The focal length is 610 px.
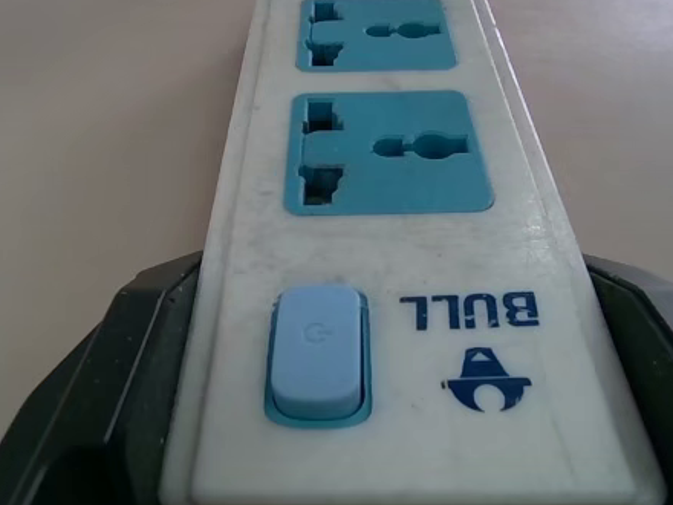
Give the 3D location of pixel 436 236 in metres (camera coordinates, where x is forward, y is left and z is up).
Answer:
(0.089, -0.015, 0.002)

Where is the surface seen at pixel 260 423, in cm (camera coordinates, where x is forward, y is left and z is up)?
(7.0, 0.9, -2.0)

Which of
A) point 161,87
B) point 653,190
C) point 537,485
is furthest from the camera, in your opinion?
point 161,87

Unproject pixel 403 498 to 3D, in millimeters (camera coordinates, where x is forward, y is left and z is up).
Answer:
(65, -7, -26)

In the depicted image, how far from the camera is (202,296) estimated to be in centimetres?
8.5

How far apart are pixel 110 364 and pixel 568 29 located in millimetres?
180

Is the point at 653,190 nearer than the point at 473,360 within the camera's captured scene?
No

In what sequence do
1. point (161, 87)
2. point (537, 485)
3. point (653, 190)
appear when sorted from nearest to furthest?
1. point (537, 485)
2. point (653, 190)
3. point (161, 87)

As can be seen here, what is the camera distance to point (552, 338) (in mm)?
77

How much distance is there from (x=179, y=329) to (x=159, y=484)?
2.0 cm

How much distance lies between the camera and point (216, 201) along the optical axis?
9.8cm

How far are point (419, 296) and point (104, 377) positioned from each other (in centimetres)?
4.1

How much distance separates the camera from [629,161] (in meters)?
0.150

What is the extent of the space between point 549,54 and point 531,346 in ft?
0.443

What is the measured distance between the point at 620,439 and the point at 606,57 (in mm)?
147

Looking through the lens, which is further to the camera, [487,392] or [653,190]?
[653,190]

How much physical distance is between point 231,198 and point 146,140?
0.071 metres

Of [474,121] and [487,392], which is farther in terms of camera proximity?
[474,121]

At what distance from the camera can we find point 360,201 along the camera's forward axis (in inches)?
3.72

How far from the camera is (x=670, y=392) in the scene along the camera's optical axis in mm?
69

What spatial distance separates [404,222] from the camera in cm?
9.1

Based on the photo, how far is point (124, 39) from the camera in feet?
0.628

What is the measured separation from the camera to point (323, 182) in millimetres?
102
